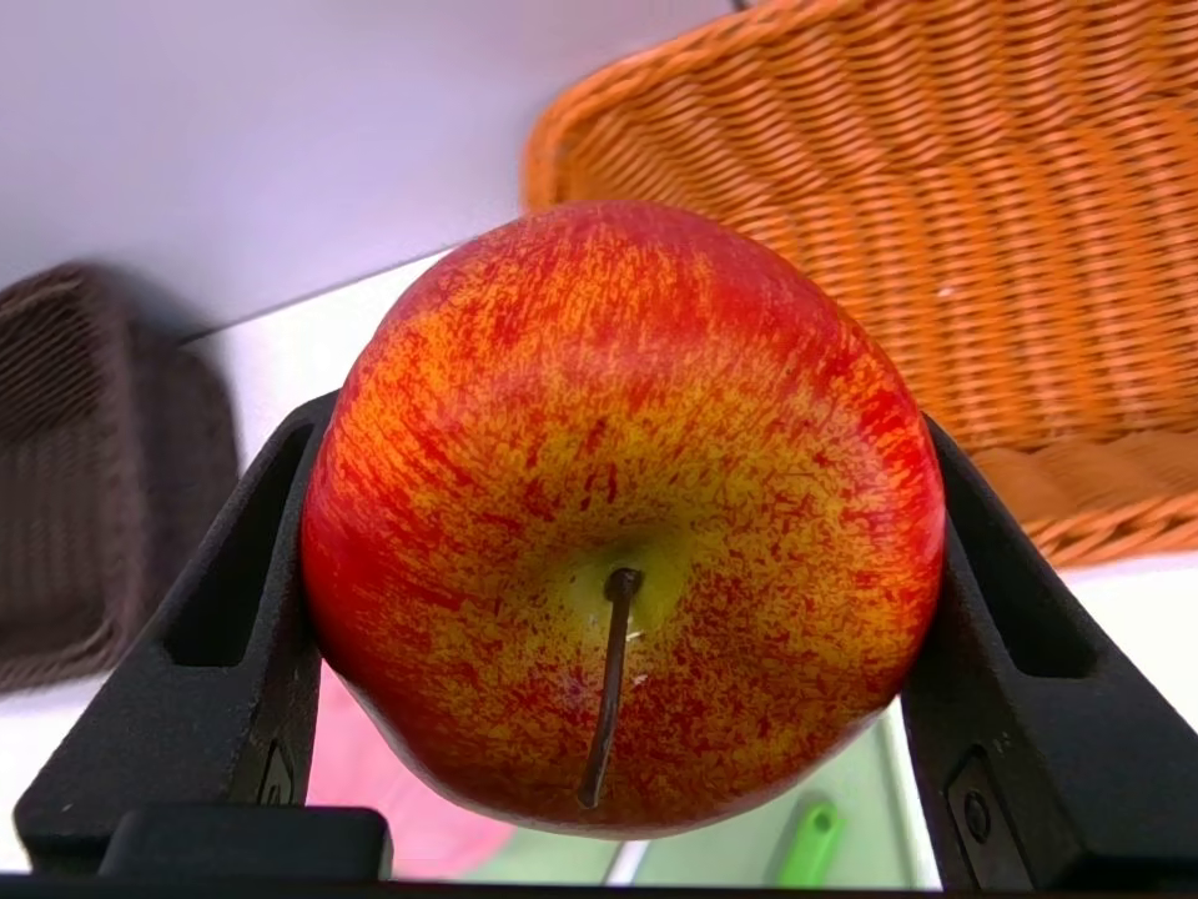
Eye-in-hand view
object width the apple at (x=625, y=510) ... 0.067 m
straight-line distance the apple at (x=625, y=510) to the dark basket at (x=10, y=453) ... 0.598 m
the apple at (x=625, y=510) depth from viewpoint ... 0.077 m
